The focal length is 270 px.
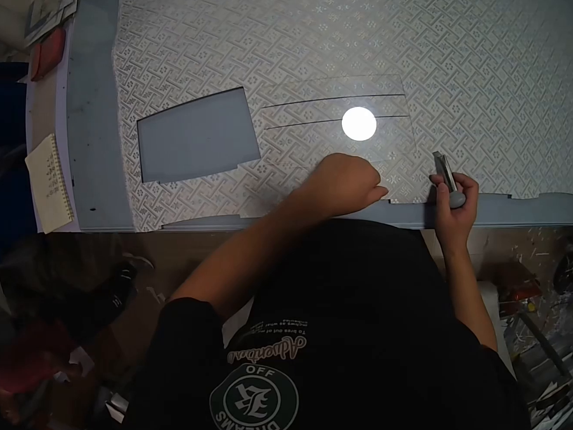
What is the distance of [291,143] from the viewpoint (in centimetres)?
46.3

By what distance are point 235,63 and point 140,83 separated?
0.222 metres

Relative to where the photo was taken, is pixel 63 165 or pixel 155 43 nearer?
pixel 155 43

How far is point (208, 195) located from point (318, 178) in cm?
25.0

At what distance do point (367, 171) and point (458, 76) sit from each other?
0.997ft

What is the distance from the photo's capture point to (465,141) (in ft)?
1.345

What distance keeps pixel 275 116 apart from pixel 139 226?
0.387 m

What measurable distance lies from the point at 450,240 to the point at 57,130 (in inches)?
40.33

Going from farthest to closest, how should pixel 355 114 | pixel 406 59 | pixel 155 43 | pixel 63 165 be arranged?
pixel 355 114 → pixel 63 165 → pixel 155 43 → pixel 406 59

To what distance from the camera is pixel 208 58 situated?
1.440 feet

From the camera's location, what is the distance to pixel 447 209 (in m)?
0.388

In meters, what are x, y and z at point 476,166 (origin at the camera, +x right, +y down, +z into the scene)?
(0.368, -0.097, 0.413)

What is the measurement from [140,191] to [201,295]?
1.100ft

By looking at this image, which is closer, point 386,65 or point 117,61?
point 386,65

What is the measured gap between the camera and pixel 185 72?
0.452 meters

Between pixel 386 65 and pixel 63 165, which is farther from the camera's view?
pixel 63 165

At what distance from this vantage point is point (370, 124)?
163.9cm

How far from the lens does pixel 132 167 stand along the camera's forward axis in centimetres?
51.6

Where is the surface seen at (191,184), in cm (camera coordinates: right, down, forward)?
(-18.8, -6.3, 50.5)

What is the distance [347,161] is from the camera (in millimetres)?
361

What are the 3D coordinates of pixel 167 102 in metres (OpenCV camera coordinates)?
(-0.238, -0.233, 0.471)

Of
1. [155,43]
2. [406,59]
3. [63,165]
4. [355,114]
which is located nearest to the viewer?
[406,59]

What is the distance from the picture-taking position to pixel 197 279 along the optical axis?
1.060ft
